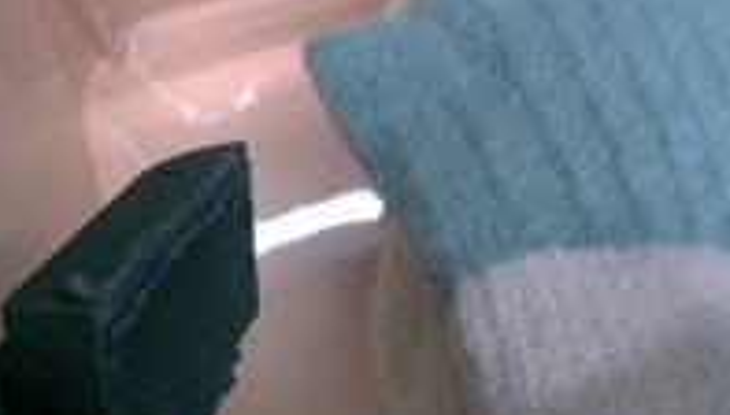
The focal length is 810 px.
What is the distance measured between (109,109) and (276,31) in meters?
0.050

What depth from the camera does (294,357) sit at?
206 millimetres

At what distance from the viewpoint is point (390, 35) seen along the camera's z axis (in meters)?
0.171

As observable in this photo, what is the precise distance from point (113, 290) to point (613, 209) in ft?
0.346

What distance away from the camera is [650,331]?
121 millimetres

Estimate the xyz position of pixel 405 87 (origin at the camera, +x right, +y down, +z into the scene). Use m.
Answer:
(0.009, -0.025, 0.166)

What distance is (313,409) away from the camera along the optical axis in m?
0.202

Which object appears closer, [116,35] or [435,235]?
[435,235]

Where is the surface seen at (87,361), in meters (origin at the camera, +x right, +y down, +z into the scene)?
(-0.021, 0.012, 0.068)

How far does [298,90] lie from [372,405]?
0.089 metres

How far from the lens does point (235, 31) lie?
0.770 ft

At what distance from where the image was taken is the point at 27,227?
0.525 feet

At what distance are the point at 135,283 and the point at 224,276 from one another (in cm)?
1.8

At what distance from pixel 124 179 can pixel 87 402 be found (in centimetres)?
16.0

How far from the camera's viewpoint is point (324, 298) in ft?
0.694

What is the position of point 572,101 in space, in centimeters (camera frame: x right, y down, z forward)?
(4.2, -2.1, 15.9)

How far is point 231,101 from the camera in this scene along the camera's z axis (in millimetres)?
232

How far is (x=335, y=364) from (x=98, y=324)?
142mm

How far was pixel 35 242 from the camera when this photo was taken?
6.35 inches
